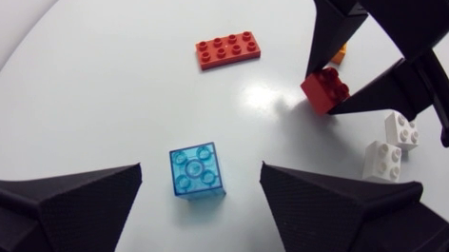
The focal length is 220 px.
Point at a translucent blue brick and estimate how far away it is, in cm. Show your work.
Location: (195, 168)
Edge pixels: (172, 177), (218, 168)
Size in pixels = sqrt((218 - 172)^2 + (177 - 168)^2) = 47 px
Actual size: about 3.0 cm
Distance = focal length * actual size / size in pixels = 220 * 3.0 / 47 = 14.0 cm
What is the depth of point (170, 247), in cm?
14.7
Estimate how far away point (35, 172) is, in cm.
20.1
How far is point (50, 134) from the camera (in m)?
0.221
